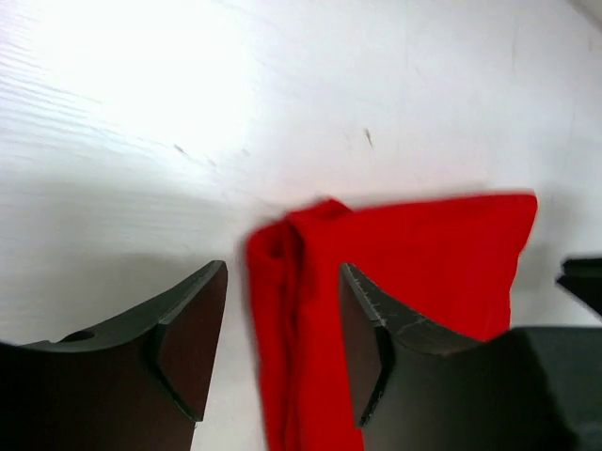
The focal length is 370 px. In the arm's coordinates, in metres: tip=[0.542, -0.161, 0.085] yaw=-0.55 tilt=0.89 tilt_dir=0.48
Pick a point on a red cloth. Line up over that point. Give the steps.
Red cloth: at (444, 256)
Going straight down, the gripper lands at: (219, 242)
Gap right in the picture ≈ 0.180 m
Gap up in the picture ≈ -0.027 m
Picture right, in the arm's axes = (cos(yaw), sin(yaw)) = (cos(-0.55), sin(-0.55)) = (0.853, -0.523)
Picture up, in the arm's axes = (-sin(yaw), cos(yaw)) = (0.523, 0.853)
Move = gap right × picture right + gap up × picture up = 0.180 × (0.853, -0.523) + (-0.027) × (0.523, 0.853) = (0.139, -0.117) m
Goal = tip + move = (0.542, -0.161) + (0.139, -0.117) = (0.681, -0.278) m
Distance to move = √(0.139² + (-0.117)²) = 0.182 m
Already lined up (within 0.02 m)? 0.182 ≥ 0.02, so no
